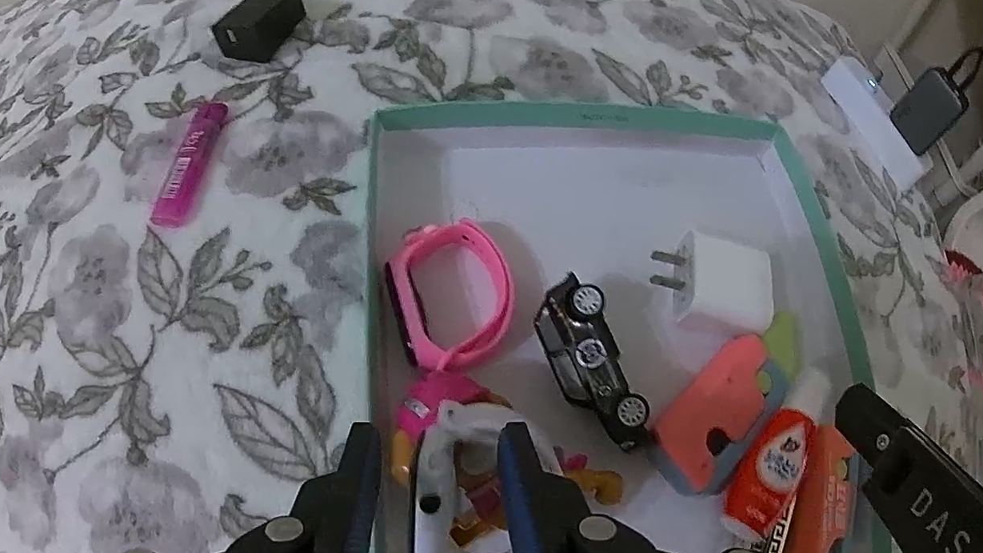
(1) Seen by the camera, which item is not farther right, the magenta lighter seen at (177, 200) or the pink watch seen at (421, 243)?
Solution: The magenta lighter.
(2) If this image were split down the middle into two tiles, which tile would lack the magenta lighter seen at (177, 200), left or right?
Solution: Right.
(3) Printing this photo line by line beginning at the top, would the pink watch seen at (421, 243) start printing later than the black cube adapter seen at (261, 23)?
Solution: Yes.
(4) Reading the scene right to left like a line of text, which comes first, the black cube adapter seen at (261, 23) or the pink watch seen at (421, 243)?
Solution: The pink watch.
